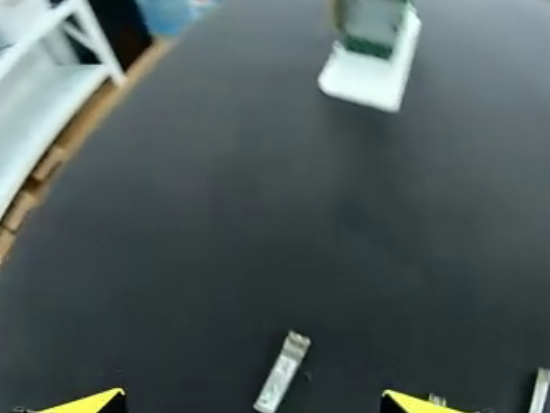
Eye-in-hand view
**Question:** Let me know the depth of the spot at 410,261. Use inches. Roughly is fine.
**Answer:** 9

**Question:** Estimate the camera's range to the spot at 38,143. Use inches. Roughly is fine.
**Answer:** 49

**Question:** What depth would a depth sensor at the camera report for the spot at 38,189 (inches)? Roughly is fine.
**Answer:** 50

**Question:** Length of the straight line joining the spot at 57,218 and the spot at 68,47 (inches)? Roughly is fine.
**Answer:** 69

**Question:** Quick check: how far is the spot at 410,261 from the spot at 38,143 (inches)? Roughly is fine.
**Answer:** 60

